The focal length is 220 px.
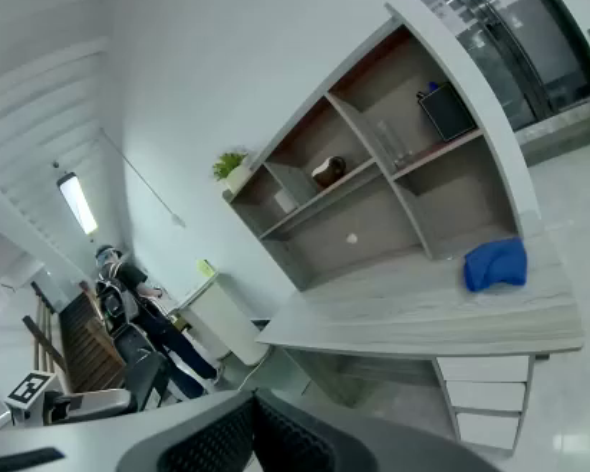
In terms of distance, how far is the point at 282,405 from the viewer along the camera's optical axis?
0.076 meters

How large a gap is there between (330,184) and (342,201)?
132 millimetres

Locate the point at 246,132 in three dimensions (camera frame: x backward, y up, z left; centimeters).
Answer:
(-91.7, 45.4, 19.8)

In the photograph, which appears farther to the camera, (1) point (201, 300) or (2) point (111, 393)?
(1) point (201, 300)

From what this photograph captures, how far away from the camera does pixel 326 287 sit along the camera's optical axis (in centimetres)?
91.2

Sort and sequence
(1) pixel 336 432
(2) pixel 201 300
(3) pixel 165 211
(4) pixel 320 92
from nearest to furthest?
(1) pixel 336 432, (4) pixel 320 92, (2) pixel 201 300, (3) pixel 165 211

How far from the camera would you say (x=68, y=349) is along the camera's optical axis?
2.272m

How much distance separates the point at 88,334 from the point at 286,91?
4563mm

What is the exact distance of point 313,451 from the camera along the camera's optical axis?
5.4cm

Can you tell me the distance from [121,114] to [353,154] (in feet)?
5.846

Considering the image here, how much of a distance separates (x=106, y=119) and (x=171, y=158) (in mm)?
1047

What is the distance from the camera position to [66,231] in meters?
2.263

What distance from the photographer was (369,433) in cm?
5.6

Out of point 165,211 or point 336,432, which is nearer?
point 336,432

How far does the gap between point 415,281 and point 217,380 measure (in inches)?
69.84

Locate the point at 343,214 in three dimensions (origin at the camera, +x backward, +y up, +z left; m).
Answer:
(-0.863, 0.086, -0.189)

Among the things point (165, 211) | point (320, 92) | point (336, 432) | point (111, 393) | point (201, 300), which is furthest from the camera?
point (165, 211)

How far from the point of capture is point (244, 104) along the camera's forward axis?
0.838 meters

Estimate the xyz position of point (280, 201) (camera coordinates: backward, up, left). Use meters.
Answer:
(-0.860, 0.135, 0.054)

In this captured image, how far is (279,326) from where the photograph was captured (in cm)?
85.3

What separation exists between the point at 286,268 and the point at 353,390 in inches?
30.81

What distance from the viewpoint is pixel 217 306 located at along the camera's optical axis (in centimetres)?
149.2

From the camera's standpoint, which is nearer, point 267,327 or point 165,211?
point 267,327
